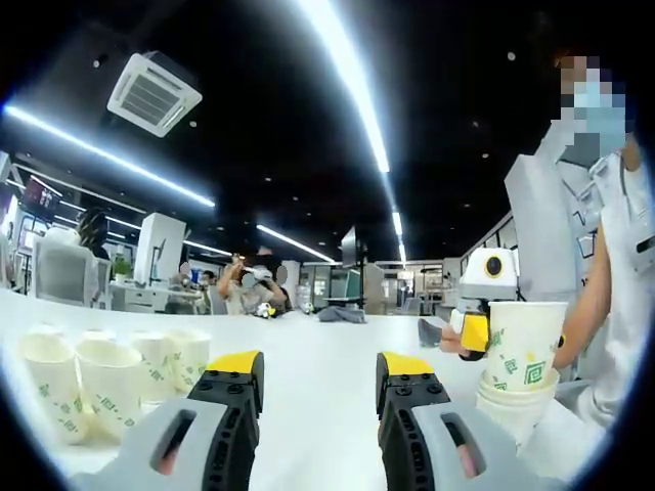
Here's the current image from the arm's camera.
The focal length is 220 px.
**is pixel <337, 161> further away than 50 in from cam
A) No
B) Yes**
B

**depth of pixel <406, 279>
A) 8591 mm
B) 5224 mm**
B

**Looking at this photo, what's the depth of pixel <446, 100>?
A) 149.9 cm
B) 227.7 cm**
A

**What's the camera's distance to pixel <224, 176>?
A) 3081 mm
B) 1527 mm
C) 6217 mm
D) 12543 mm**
A

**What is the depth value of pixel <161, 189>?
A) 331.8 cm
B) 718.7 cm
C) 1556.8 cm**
A

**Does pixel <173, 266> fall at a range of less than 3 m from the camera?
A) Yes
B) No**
B

